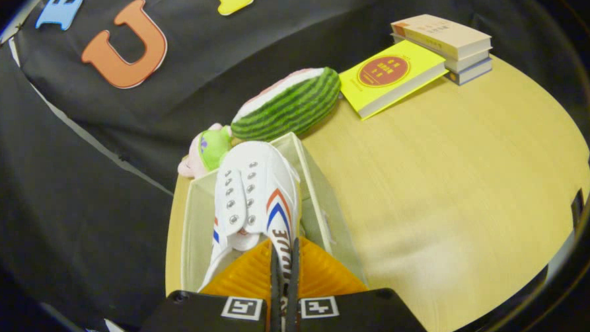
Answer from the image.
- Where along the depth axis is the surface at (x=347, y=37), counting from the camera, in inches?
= 22.3
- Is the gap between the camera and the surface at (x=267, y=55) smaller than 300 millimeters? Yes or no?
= no
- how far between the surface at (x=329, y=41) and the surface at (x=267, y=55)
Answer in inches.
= 8.2
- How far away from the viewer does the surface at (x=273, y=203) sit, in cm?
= 14.6
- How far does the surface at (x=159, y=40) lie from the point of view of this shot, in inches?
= 17.8
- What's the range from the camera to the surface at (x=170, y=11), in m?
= 0.386
